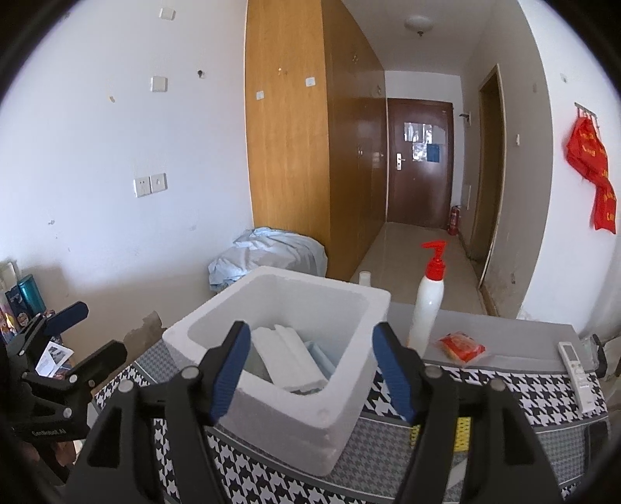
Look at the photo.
**Question:** Estimate the true distance between pixel (247, 91) and pixel (340, 229). Measure in cm. No need to be exact. Answer in JSON.
**Answer:** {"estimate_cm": 118}

**Question:** Estimate depth: pixel (305, 197). Measure in cm. No need to be exact. Answer in JSON.
**Answer:** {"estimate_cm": 142}

**Question:** What's the distance from my viewpoint to pixel (467, 231) in cm? No need to be exact. Answer in JSON.
**Answer:** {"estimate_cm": 254}

**Question:** How far is pixel (467, 231) to pixel (202, 88) in cm? No need to be exact. Answer in JSON.
**Answer:** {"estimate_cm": 309}

**Question:** Estimate depth: pixel (247, 91). Measure in cm. No need to be exact. Answer in JSON.
**Answer:** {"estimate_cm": 125}

**Question:** Looking at this photo, is pixel (159, 164) or pixel (354, 227) farther from where the picture was taken? Answer in JSON.
**Answer:** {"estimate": "pixel (354, 227)"}

**Question:** Work out which of pixel (202, 88) and pixel (340, 229) is closer to the camera. Answer in JSON.
**Answer:** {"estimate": "pixel (202, 88)"}

**Question:** How far from pixel (354, 227) is pixel (305, 197) in cm? No need to be exact. Answer in JSON.
**Answer:** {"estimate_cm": 70}

